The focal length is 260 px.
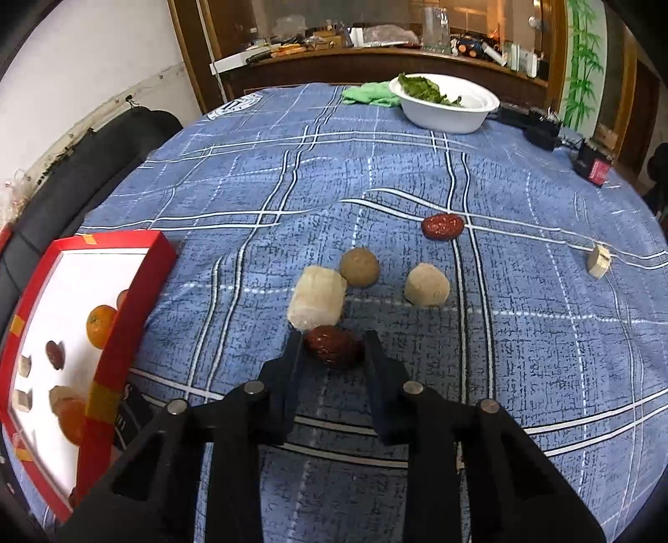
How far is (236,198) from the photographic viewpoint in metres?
0.208

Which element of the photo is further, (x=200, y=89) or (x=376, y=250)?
(x=200, y=89)

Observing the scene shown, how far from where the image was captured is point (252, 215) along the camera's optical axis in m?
0.190

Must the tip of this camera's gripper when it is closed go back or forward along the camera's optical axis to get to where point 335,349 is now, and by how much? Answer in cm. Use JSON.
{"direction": "back", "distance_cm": 2.2}

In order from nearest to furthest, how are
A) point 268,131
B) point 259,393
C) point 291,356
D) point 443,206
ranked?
point 259,393 < point 291,356 < point 443,206 < point 268,131

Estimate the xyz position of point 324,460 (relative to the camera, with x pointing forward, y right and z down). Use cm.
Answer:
(8.9, -0.3, 7.8)

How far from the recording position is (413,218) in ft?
0.541

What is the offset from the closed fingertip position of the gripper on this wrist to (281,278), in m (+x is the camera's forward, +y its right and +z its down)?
(0.019, -0.030, -0.035)

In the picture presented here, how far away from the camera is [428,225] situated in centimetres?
14.8

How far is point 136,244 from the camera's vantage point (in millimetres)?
172

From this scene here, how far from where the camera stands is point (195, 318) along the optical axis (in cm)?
13.9

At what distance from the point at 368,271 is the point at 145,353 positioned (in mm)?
146

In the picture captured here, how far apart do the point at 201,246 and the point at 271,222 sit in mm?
58

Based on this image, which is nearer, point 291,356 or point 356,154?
point 291,356

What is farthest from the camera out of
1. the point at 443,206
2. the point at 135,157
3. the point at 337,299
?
the point at 135,157

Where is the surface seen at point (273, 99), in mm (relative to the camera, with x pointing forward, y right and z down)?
(396, -110, -335)

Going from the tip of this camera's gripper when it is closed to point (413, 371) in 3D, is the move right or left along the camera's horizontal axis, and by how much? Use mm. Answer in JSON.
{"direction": "right", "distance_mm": 37}

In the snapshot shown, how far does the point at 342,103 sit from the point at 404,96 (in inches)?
6.14

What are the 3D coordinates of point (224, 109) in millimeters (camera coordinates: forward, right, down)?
(402, -211, -330)

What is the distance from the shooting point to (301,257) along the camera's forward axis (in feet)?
0.505

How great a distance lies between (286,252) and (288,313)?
0.047m

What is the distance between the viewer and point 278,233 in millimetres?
153

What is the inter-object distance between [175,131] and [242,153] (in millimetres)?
991

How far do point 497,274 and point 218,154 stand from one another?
32.0 centimetres

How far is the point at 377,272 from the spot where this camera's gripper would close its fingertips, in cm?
4.5

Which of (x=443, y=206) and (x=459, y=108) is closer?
(x=443, y=206)

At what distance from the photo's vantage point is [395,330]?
122 millimetres
